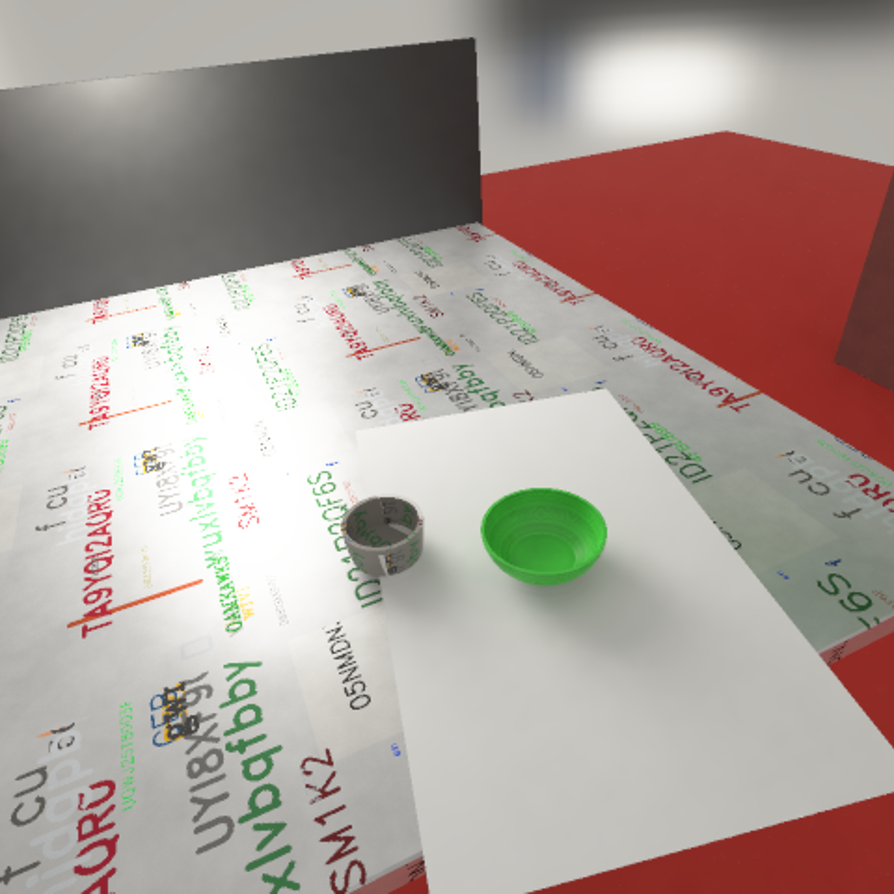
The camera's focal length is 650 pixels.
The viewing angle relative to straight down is 54°.
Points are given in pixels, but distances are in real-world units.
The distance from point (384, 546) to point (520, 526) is 127 millimetres.
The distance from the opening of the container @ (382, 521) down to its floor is 31 millimetres.
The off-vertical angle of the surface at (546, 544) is 89°.
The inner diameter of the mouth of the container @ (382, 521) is 66 millimetres.
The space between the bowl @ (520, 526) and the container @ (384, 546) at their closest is 53 millimetres.
